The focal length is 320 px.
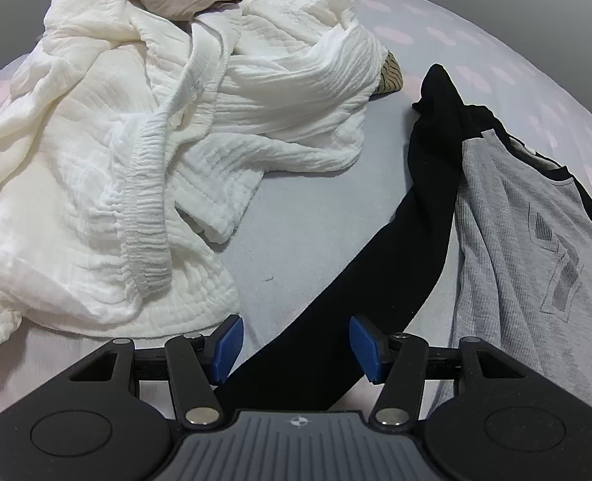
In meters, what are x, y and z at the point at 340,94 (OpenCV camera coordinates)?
(0.031, -0.104, 0.213)

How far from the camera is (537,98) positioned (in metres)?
0.49

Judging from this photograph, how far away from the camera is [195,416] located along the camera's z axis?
0.195ft

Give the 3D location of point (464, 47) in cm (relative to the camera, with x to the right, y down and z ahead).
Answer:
(33.4, -38.7, 50.2)

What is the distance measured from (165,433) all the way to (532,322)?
25.1 cm

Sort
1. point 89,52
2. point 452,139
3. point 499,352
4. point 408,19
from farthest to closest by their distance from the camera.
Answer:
1. point 408,19
2. point 452,139
3. point 89,52
4. point 499,352

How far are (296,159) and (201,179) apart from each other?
0.07 metres

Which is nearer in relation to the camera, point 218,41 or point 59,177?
point 59,177

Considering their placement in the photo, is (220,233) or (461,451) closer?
(461,451)

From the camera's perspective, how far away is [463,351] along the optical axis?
0.283 ft

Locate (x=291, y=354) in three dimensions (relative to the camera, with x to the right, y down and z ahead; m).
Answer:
(-0.002, 0.055, 0.151)

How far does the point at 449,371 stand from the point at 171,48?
0.754 ft

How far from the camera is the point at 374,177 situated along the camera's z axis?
0.772 feet

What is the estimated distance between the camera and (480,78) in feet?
1.39

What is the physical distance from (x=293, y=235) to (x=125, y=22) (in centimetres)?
19.8

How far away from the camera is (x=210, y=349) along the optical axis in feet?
0.33

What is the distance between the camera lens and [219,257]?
0.17 metres

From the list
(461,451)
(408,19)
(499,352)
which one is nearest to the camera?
(461,451)

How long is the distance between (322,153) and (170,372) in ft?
0.58

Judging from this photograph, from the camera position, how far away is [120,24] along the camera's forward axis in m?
0.17

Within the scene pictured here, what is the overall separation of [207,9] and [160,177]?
15.9 cm

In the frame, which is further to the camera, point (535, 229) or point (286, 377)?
point (535, 229)

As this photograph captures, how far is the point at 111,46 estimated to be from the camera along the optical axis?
0.565 feet
